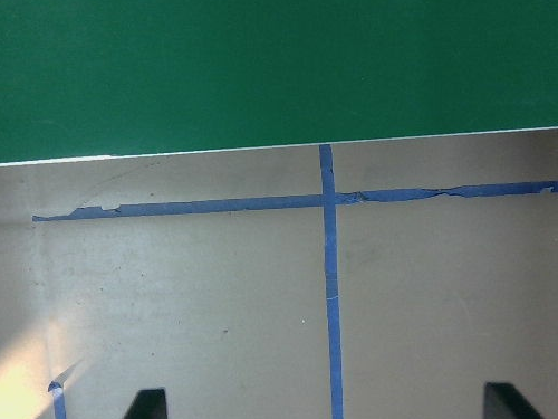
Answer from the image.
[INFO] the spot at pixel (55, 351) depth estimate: 45.7 cm
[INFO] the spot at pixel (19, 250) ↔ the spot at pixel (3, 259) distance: 1.6 cm
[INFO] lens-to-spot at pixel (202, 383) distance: 45.7 cm
